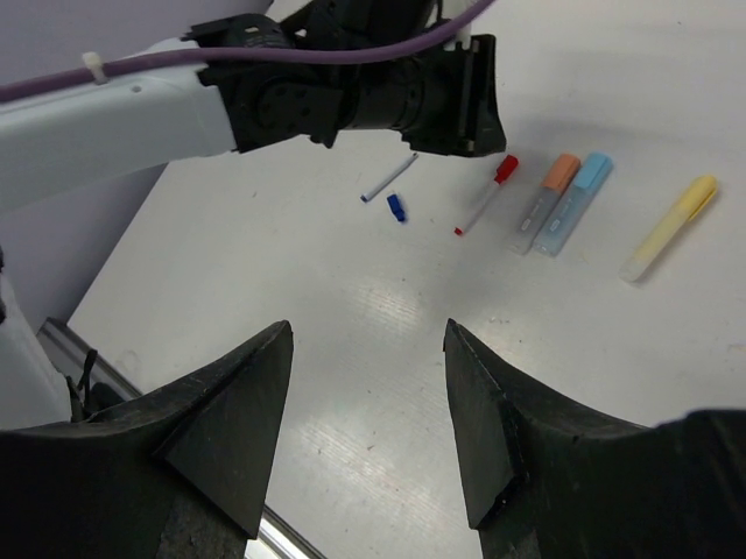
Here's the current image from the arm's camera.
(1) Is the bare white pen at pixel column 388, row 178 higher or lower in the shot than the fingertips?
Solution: higher
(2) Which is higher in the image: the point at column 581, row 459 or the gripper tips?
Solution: the gripper tips
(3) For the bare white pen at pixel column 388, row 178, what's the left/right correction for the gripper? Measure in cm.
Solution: 1.0 cm right
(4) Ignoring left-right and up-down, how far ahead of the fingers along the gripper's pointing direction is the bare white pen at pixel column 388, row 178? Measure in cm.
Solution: 37.8 cm
